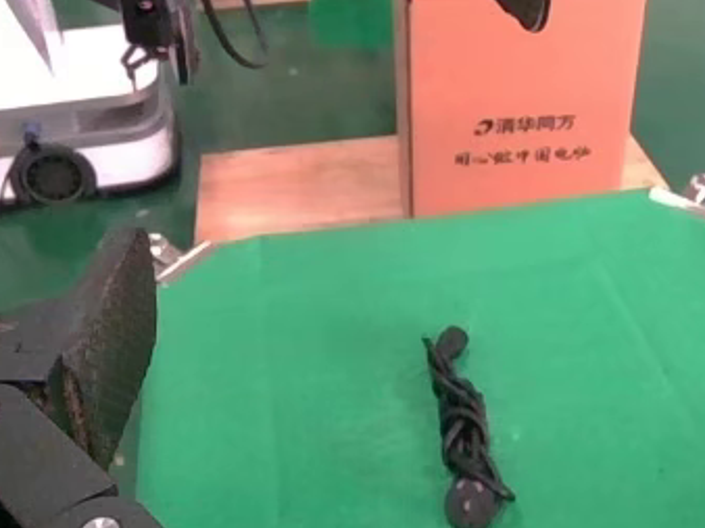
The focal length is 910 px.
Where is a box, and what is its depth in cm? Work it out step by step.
Pixel: (512, 94)
Edges: (397, 41), (641, 31)
Span in the image = √((641 − 397)² + (41 − 31)²) = 244 px
Physical span ≈ 38.8 cm
Distance = focal length × physical span / span in the image = 910 × 38.8 / 244 = 144.7 cm
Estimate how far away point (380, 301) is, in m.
0.852
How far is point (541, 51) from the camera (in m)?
1.446
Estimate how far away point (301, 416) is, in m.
0.737
